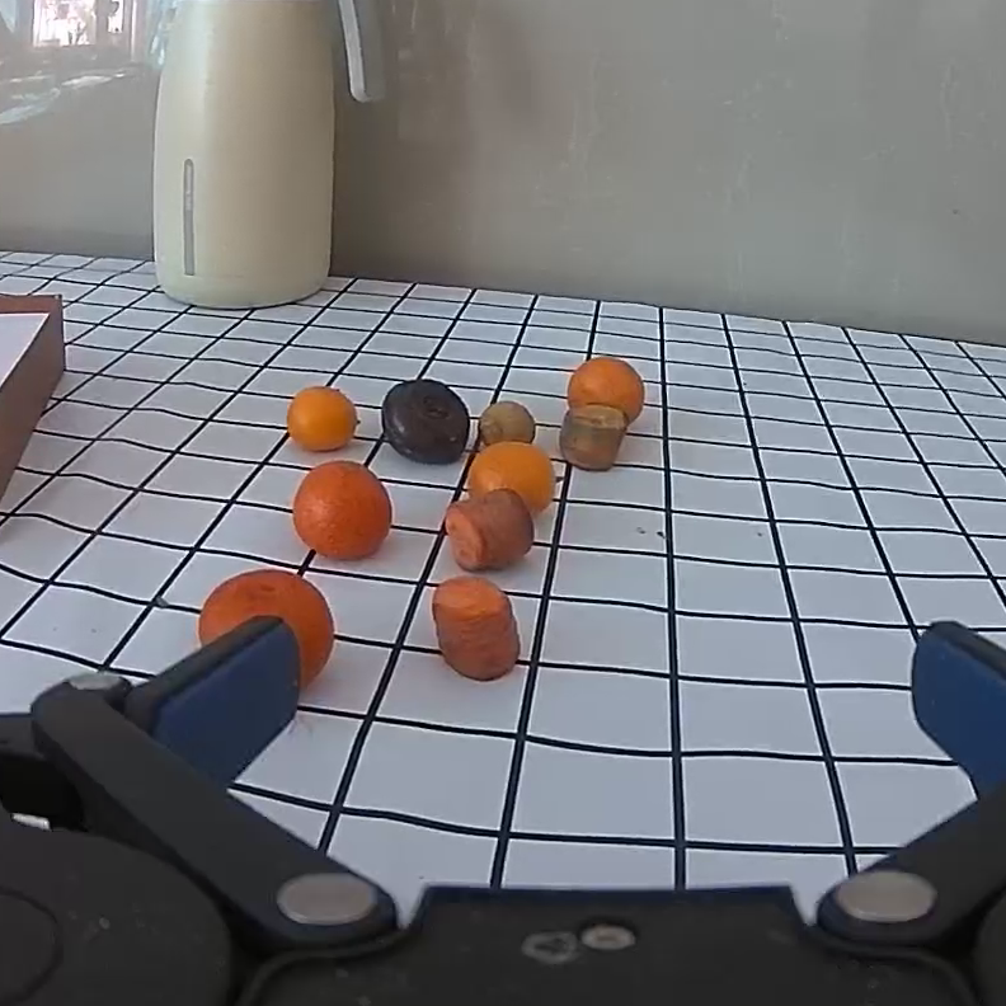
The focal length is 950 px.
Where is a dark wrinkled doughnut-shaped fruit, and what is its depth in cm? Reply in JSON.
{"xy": [424, 415], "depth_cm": 43.8}
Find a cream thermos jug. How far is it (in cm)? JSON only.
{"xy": [248, 83], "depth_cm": 57.3}
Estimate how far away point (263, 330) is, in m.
0.590
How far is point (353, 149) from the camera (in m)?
0.717
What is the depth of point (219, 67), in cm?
56.6
